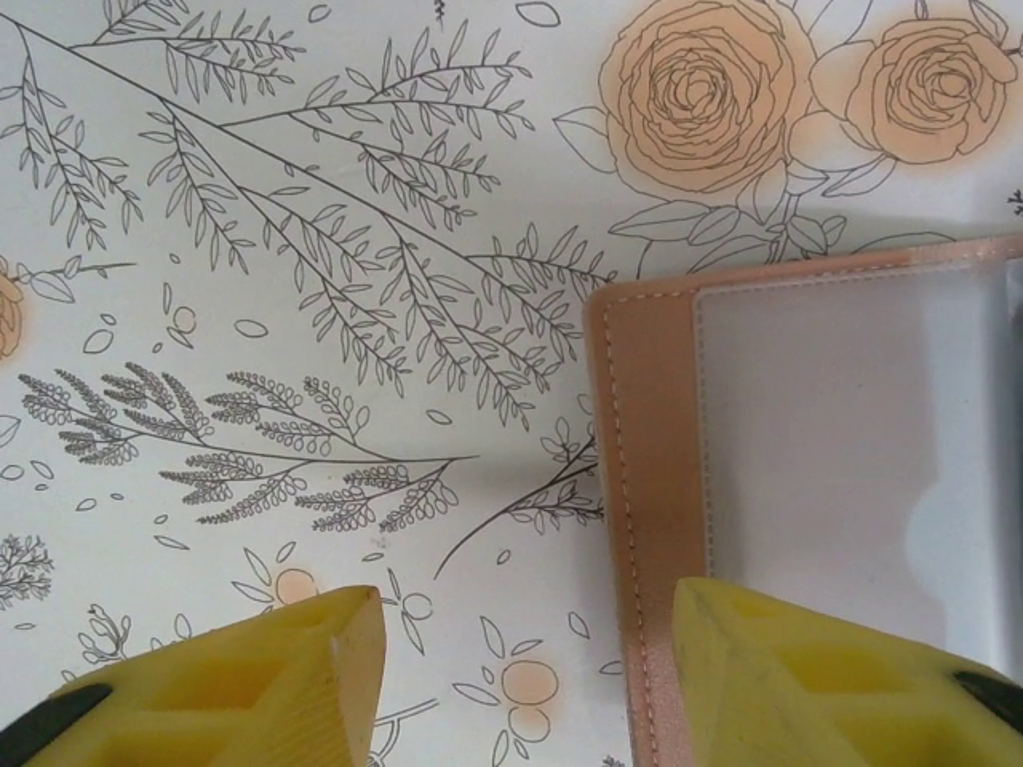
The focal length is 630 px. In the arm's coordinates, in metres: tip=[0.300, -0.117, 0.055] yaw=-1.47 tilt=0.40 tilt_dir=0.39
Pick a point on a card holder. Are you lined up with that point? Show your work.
Card holder: at (808, 422)
Where the gripper would land: (550, 529)
Gap right in the image ≈ 0.048 m
Gap up in the image ≈ 0.025 m
Image right, in the arm's axes = (cos(yaw), sin(yaw)) = (cos(-1.47), sin(-1.47)) = (0.101, -0.995)
Image up, in the arm's axes = (-sin(yaw), cos(yaw)) = (0.995, 0.101)
Move = gap right × image right + gap up × image up = 0.048 × (0.101, -0.995) + 0.025 × (0.995, 0.101) = (0.030, -0.045) m
New position = tip + move = (0.300, -0.117) + (0.030, -0.045) = (0.330, -0.162) m
Distance to move = √(0.030² + (-0.045)²) = 0.054 m
Lined up (within 0.02 m)? 0.054 ≥ 0.02, so no
